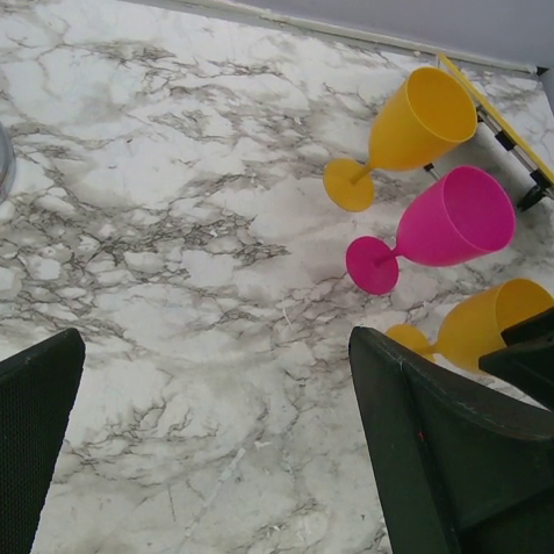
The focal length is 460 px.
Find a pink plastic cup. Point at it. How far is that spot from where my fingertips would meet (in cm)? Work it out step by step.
Where the fingertips would meet: pixel (216, 338), depth ≈ 14.9 cm
Pink plastic cup: pixel (441, 229), depth ≈ 40.0 cm
Ahead = object depth − fingertip depth = 40.0 − 14.9 = 25.1 cm
Right of the fingertips ≈ 18.6 cm
Down from the fingertips ≈ -6.4 cm
Straight-line distance = √(ahead² + right² + down²) = √(25.1² + 18.6² + (-6.4)²) = 31.9 cm
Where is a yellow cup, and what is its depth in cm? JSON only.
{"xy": [470, 330], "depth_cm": 40.0}
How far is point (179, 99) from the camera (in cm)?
53.4
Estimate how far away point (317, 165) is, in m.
0.573
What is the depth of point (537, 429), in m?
0.066
